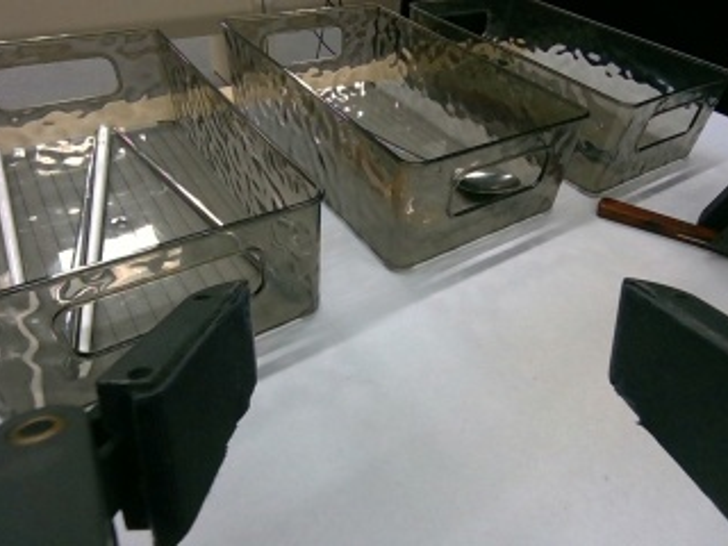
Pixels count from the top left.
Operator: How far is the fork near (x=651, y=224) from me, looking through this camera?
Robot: The camera is 0.346 metres from the fork near (x=651, y=224).
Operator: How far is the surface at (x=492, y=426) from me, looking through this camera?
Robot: The camera is 0.230 metres from the surface at (x=492, y=426).
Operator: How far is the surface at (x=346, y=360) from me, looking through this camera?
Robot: The camera is 0.256 metres from the surface at (x=346, y=360).
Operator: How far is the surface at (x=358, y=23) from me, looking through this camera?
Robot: The camera is 0.470 metres from the surface at (x=358, y=23).
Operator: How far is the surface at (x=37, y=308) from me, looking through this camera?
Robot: The camera is 0.185 metres from the surface at (x=37, y=308).
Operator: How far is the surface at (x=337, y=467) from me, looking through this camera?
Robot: The camera is 0.213 metres from the surface at (x=337, y=467).
